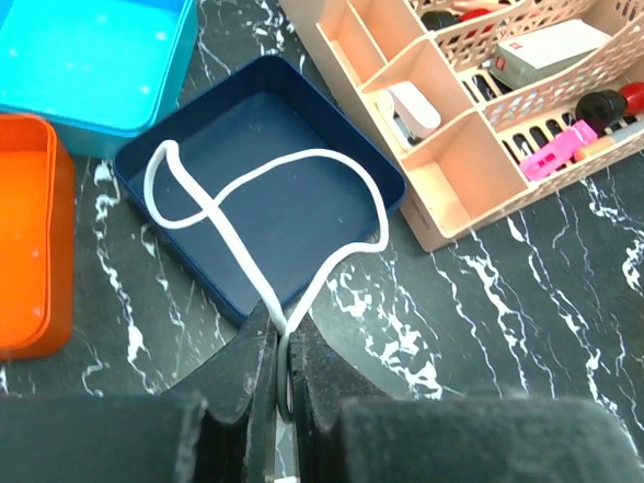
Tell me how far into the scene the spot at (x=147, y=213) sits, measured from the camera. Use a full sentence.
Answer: In this image, the depth of the spot at (x=147, y=213) is roughly 38 centimeters.
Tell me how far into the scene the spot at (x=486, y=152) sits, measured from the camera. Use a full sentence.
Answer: In this image, the depth of the spot at (x=486, y=152) is roughly 42 centimeters.
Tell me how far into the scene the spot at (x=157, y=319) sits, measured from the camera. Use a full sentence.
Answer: In this image, the depth of the spot at (x=157, y=319) is roughly 38 centimeters.
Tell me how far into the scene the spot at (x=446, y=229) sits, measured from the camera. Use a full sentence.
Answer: In this image, the depth of the spot at (x=446, y=229) is roughly 46 centimeters.
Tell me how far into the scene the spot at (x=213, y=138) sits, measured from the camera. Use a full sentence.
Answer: In this image, the depth of the spot at (x=213, y=138) is roughly 45 centimeters.
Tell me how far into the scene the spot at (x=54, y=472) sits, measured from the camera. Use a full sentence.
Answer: In this image, the depth of the spot at (x=54, y=472) is roughly 3 centimeters.
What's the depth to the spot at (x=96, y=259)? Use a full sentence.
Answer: From the lens, the spot at (x=96, y=259) is about 39 centimeters away.
